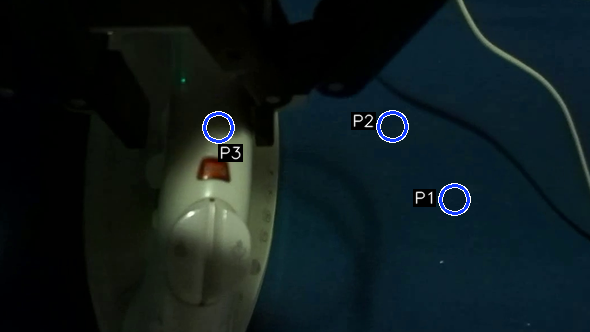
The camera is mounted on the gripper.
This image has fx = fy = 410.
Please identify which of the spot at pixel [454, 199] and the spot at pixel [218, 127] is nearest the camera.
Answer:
The spot at pixel [218, 127].
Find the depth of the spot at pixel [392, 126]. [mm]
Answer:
326 millimetres.
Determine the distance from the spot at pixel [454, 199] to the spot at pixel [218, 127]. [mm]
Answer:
235 millimetres.
